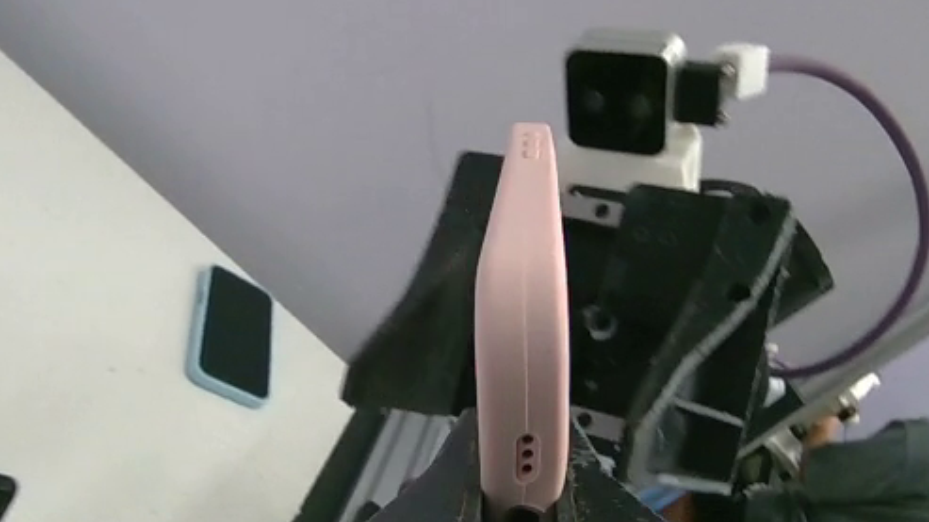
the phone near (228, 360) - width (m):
0.08
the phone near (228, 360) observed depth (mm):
644
